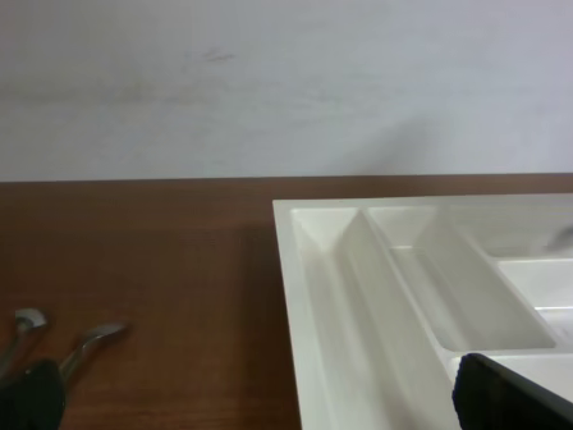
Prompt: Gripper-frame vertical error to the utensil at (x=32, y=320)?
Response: down: 5.9 in

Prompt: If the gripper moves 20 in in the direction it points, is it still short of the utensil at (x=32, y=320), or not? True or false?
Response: false

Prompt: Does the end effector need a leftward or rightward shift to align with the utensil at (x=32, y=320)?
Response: left

